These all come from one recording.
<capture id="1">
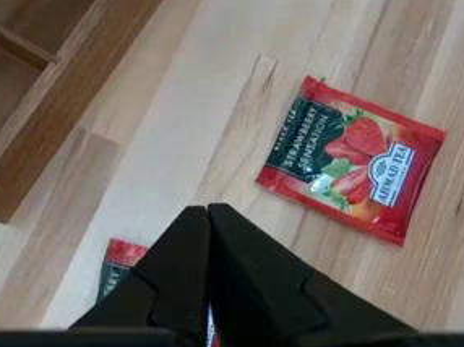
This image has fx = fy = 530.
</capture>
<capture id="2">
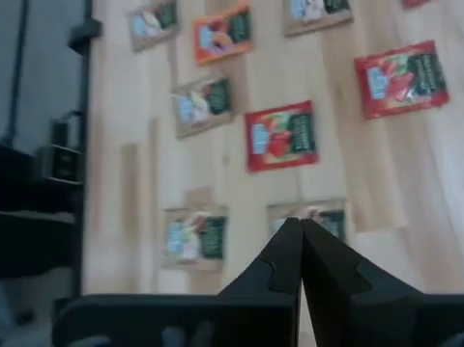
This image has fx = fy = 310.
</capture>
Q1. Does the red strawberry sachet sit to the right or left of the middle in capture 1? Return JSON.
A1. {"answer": "right"}

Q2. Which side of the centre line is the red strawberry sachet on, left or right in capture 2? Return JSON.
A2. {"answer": "right"}

